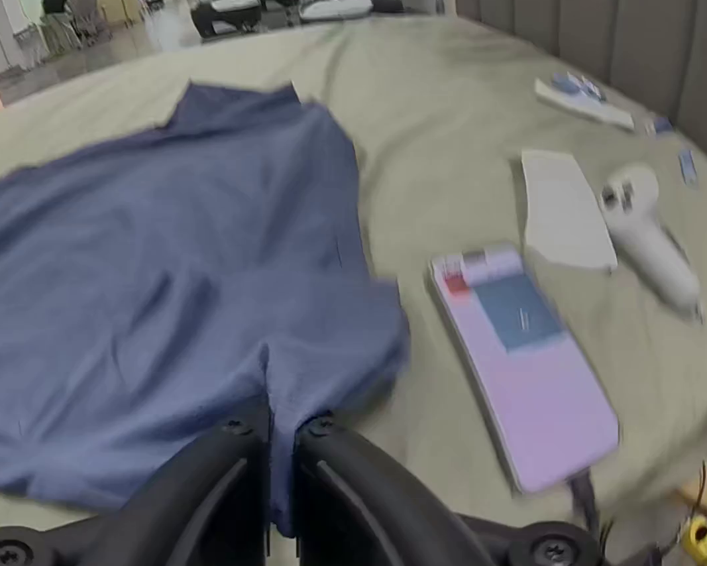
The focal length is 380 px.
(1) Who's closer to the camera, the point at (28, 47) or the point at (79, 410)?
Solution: point at (79, 410)
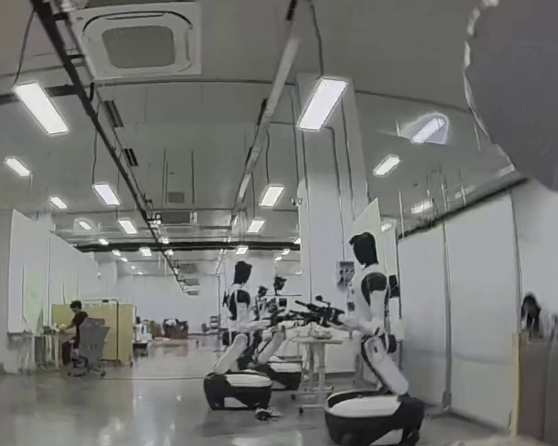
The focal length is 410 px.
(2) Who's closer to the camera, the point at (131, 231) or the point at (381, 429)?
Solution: point at (381, 429)
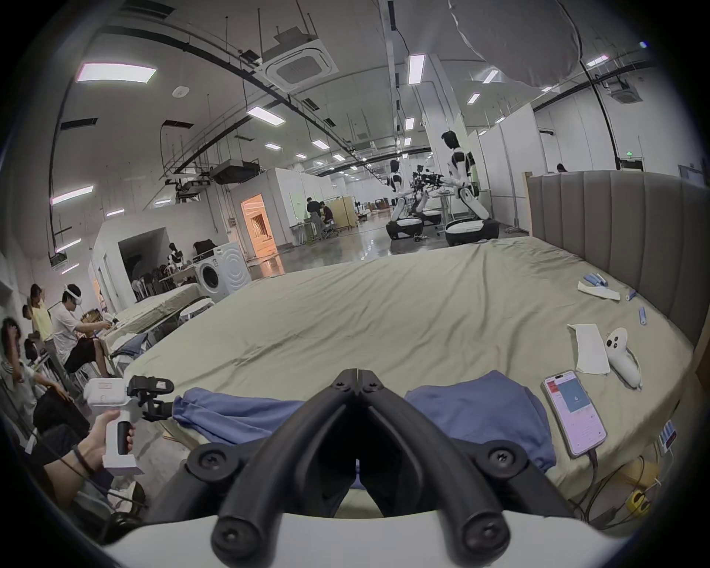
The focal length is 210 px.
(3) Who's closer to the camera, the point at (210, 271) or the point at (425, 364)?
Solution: point at (425, 364)
